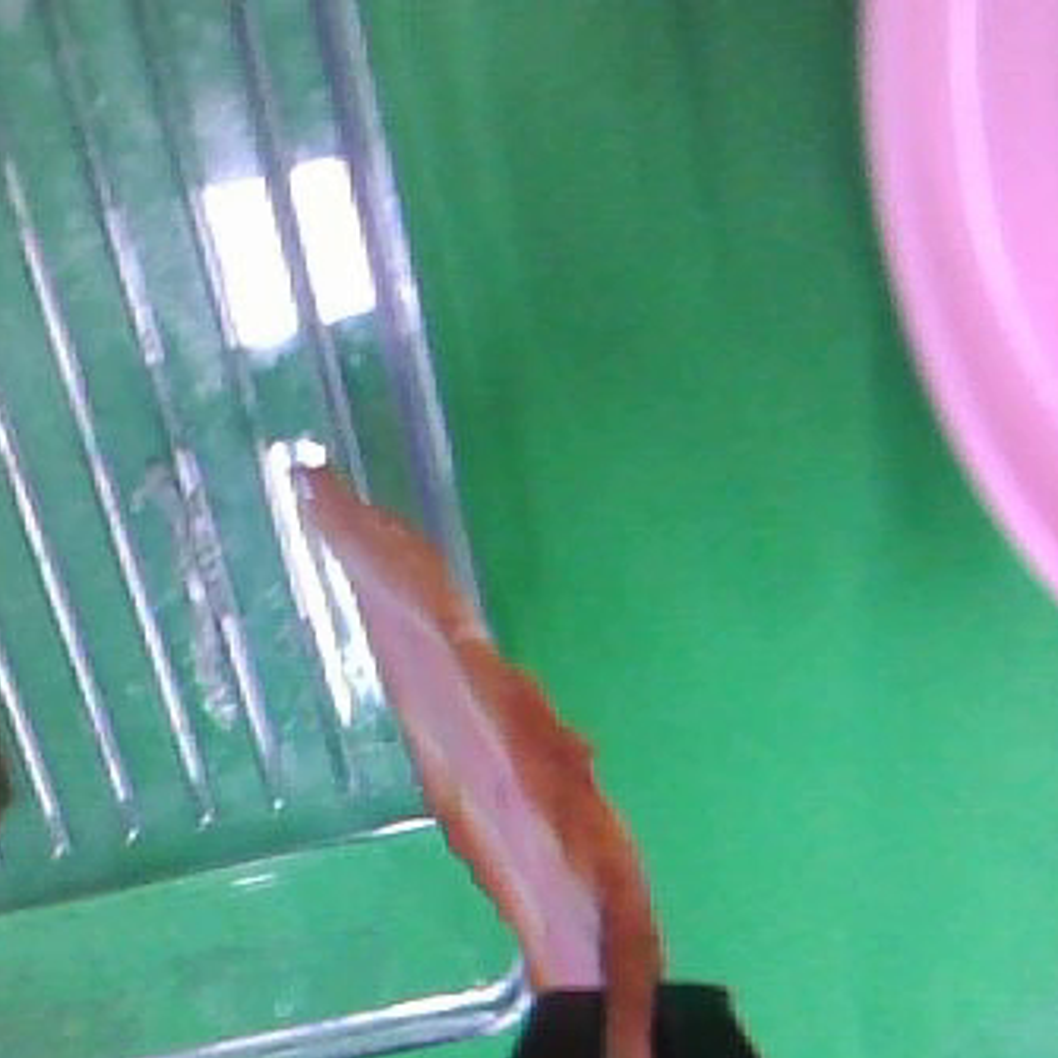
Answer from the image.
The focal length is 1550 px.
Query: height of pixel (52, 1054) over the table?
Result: 3.9 centimetres
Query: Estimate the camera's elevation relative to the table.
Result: 21.2 centimetres
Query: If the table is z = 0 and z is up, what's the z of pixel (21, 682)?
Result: 0.0 centimetres
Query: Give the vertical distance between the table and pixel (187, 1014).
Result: 3.6 centimetres
